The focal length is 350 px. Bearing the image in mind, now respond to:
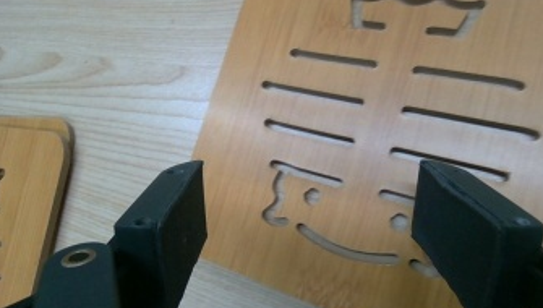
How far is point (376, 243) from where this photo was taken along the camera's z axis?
119mm

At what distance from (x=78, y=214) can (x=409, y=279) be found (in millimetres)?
149

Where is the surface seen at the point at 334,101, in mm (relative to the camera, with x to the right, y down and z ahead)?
(24, -20, 134)

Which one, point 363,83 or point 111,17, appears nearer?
point 363,83

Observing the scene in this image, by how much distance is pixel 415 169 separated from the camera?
0.390 ft

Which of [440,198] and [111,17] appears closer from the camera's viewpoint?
[440,198]

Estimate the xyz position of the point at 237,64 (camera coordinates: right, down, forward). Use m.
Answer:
(-0.015, -0.039, 0.154)

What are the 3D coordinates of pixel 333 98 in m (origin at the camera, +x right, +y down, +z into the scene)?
(0.024, -0.021, 0.135)

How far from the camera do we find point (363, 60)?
0.133 meters

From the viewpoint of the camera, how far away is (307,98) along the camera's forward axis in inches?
5.46

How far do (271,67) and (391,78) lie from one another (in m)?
0.048

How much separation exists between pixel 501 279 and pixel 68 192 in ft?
0.592

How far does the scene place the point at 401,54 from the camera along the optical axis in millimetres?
129

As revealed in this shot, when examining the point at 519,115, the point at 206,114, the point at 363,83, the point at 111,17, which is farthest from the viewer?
the point at 111,17

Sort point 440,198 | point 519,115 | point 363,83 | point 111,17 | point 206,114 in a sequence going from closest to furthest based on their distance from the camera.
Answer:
point 440,198 → point 519,115 → point 363,83 → point 206,114 → point 111,17

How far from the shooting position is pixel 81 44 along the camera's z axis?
0.192 metres

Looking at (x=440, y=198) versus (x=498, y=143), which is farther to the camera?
(x=498, y=143)

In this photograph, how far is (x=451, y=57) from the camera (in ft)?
0.400

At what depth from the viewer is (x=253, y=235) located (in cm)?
13.5

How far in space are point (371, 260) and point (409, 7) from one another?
9.4cm

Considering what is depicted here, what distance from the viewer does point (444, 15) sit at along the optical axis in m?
0.126

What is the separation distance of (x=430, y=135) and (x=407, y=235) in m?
0.035

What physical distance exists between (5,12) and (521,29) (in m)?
0.274
